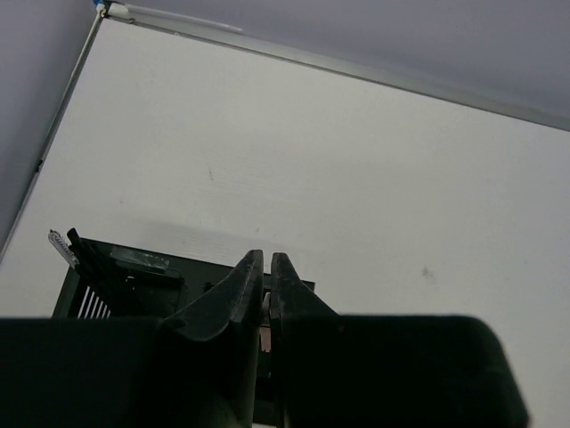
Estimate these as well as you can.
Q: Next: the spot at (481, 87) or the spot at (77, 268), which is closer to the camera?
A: The spot at (77, 268).
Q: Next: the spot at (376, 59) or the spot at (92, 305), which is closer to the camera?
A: The spot at (92, 305).
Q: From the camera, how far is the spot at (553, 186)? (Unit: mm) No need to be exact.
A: 482 millimetres.
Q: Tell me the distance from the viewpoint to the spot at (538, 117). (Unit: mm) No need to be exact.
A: 524 millimetres.
